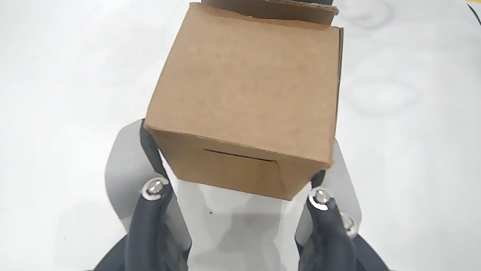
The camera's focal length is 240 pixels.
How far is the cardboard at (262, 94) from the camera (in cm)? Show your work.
Physical size: about 7.7 cm
Edge pixels: (159, 78), (337, 107)
Size in pixels = sqrt((337 - 159)^2 + (107 - 78)^2) = 180 px
Distance = focal length * physical size / size in pixels = 240 * 7.7 / 180 = 10.3 cm
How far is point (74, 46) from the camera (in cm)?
22.8
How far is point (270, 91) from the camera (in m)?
0.099
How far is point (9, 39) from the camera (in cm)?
23.2
